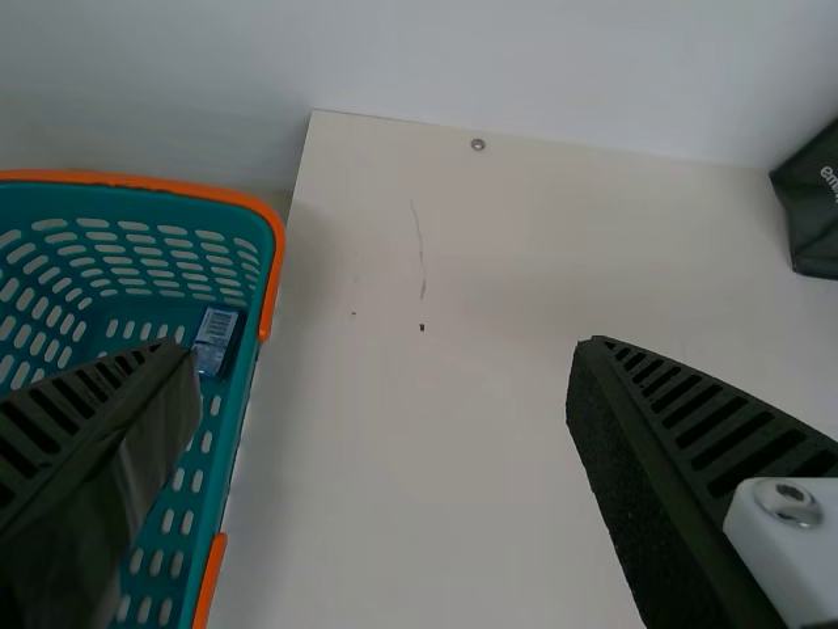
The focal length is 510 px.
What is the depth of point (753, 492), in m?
0.064
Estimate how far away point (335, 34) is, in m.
0.444
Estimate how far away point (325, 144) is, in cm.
50.0
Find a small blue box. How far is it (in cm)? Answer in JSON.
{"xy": [215, 340], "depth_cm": 52.8}
